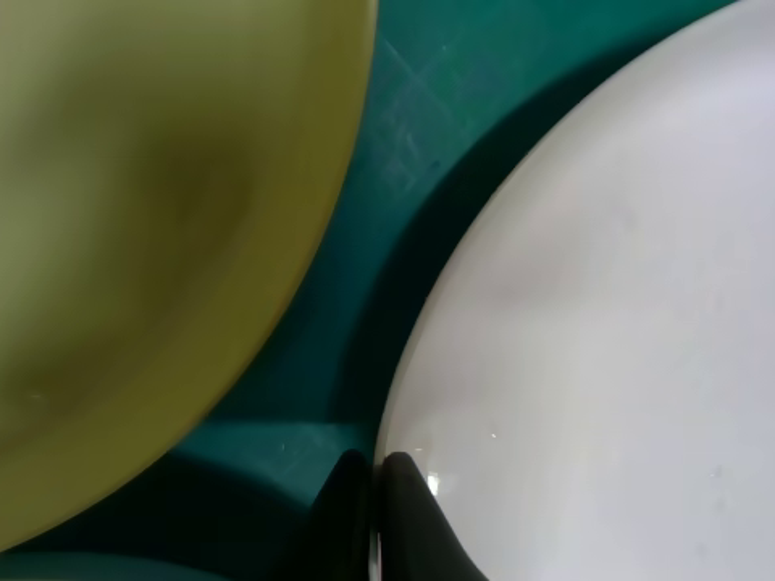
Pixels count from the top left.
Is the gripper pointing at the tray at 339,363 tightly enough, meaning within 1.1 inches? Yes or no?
Yes.
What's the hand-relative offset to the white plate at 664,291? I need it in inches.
2.5 inches to the right, 0.9 inches up, 1.1 inches forward.
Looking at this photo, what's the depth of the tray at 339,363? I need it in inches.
Approximately 4.1 inches.
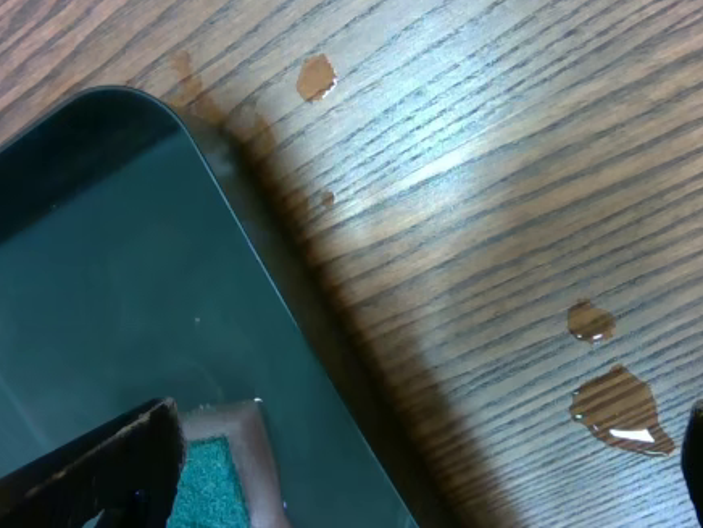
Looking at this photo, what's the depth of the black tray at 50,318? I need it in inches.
Approximately 7.6 inches.
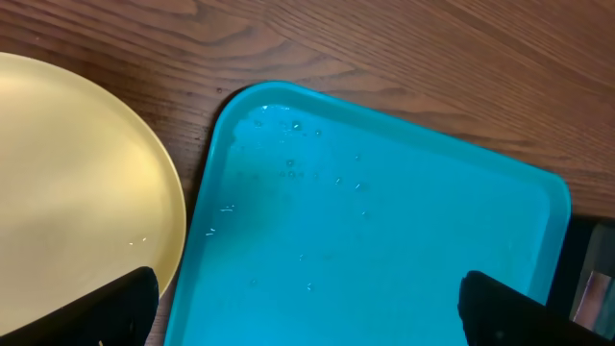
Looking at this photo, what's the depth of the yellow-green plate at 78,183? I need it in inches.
Approximately 7.8 inches.
